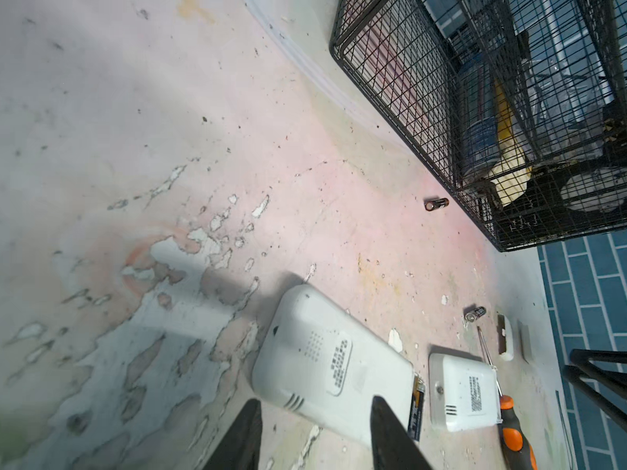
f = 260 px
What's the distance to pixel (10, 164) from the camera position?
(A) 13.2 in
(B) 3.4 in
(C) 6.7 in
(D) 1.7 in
B
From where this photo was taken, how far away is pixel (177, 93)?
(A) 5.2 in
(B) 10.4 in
A
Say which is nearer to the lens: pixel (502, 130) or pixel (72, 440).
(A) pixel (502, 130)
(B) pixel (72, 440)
B
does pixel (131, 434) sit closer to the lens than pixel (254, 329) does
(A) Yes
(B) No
A
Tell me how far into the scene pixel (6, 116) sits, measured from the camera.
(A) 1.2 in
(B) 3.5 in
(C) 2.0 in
B
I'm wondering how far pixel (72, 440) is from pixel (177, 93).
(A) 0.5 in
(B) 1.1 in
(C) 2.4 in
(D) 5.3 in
D
